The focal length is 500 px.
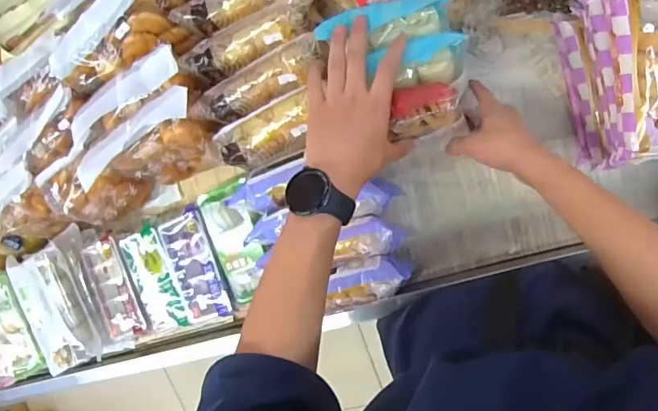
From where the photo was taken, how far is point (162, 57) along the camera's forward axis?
22.16 inches

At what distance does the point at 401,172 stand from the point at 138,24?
409mm

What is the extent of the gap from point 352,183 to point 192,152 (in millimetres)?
269

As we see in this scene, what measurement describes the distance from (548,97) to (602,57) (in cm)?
14.3

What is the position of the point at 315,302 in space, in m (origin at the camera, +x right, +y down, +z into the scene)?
(-0.013, 0.085, 0.436)

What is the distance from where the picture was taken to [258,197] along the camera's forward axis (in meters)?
0.607

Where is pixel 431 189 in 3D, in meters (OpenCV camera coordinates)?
(0.136, -0.022, 0.655)

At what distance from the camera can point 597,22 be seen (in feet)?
1.469

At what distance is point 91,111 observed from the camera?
594 mm

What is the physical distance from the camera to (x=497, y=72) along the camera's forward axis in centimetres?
60.6

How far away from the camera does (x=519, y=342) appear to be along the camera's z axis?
38.2 cm

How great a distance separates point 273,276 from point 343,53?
0.775ft

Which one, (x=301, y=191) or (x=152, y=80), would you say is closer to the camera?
(x=301, y=191)

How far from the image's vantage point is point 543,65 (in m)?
0.590

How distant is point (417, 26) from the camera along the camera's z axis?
0.511 metres

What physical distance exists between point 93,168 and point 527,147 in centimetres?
49.9

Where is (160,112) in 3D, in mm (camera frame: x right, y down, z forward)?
(-191, -106, 528)

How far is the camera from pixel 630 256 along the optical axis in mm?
359

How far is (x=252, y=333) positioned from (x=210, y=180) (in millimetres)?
365
